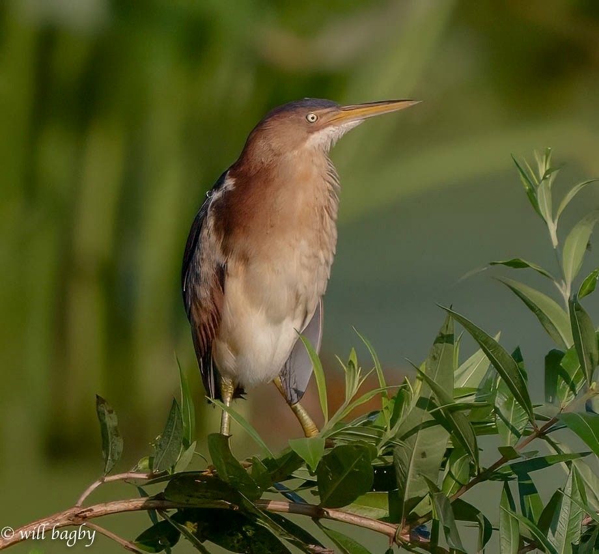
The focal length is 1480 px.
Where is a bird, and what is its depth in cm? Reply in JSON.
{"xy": [269, 254], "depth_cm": 88.6}
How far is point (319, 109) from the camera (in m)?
0.90
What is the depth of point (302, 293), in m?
0.90
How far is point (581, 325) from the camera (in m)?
0.59
